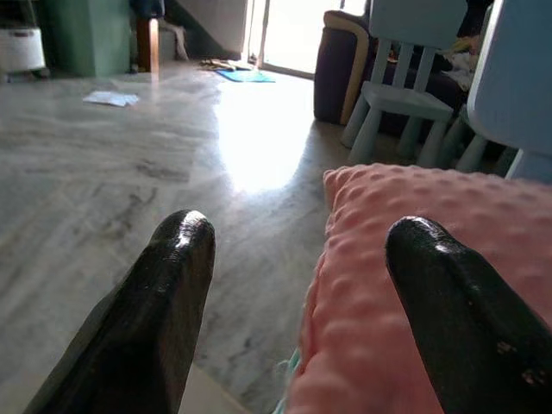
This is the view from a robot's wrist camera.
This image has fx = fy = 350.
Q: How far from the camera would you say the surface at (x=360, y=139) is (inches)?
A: Maybe 51.7 in.
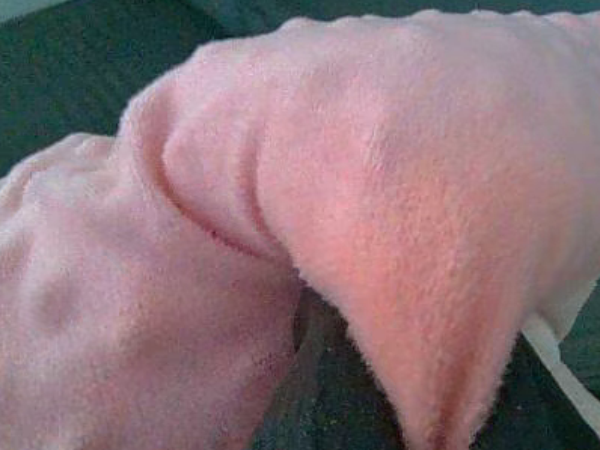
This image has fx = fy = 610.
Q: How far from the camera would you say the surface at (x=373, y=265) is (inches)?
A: Maybe 2.7 in.
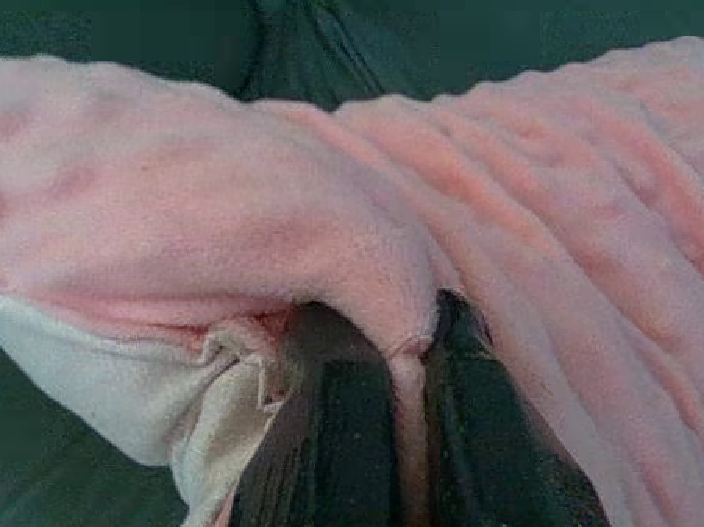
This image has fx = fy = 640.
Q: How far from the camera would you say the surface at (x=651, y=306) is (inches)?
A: Maybe 5.8 in.
